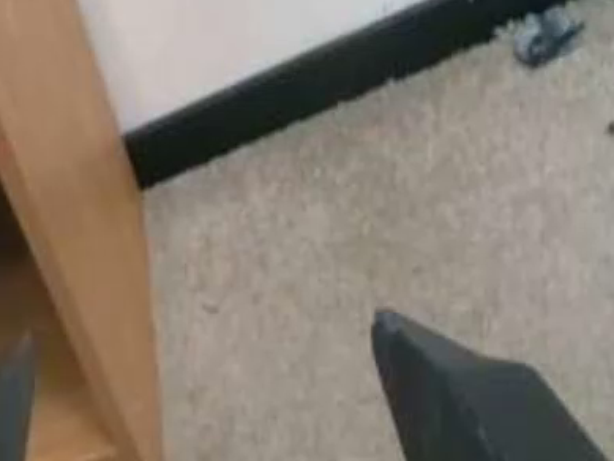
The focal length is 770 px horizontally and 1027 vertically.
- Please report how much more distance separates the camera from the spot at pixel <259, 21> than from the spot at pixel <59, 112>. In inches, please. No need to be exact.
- 10 in
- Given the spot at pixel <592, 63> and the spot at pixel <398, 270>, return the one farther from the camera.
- The spot at pixel <592, 63>
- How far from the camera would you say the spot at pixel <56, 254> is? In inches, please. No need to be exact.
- 17 in
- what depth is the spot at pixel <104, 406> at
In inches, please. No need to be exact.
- 19 in
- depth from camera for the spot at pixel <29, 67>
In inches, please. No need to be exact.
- 18 in
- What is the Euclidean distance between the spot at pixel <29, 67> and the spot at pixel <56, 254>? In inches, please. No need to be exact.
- 4 in
